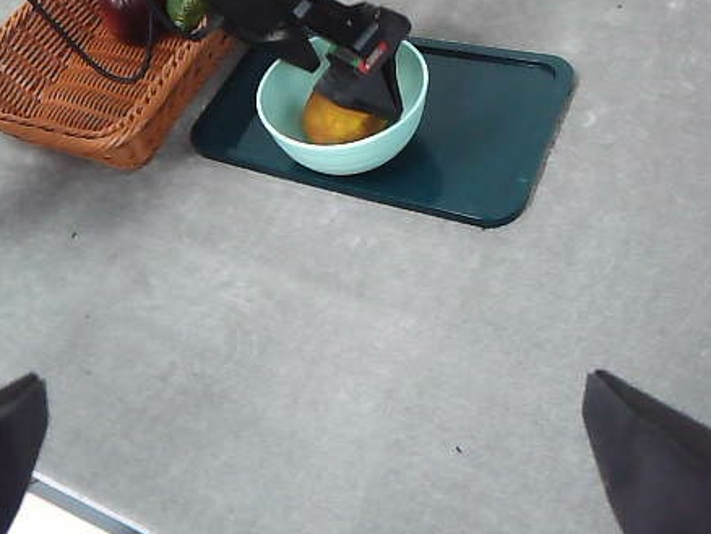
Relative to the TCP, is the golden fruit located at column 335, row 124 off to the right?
Yes.

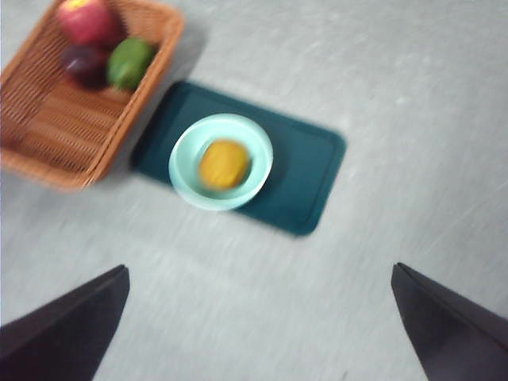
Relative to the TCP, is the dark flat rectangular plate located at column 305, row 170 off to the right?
Yes.

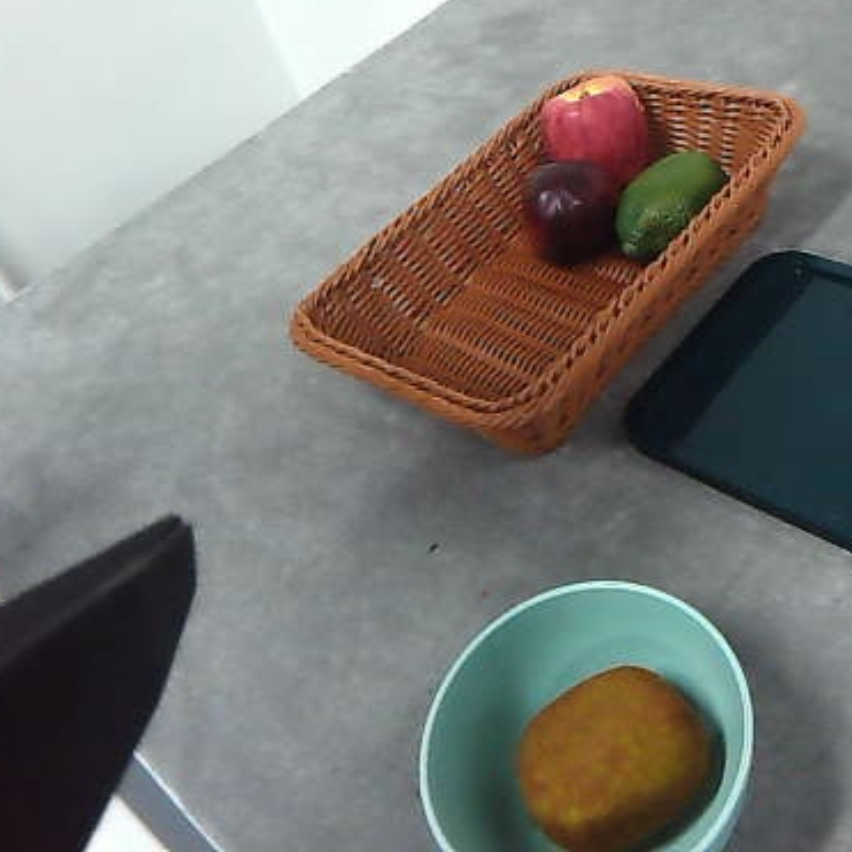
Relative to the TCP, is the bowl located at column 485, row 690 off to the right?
No.

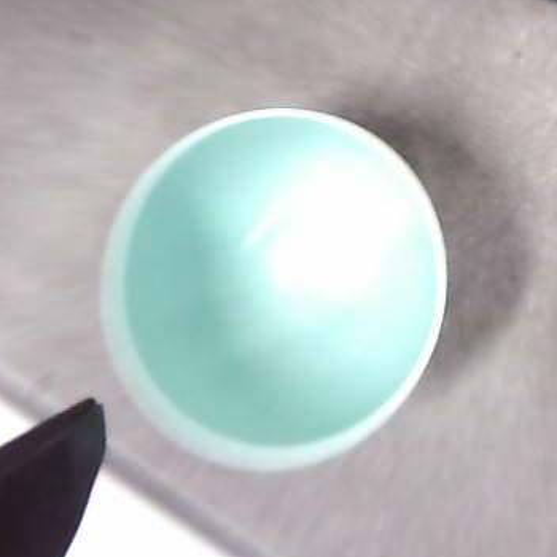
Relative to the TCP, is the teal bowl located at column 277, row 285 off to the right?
No.

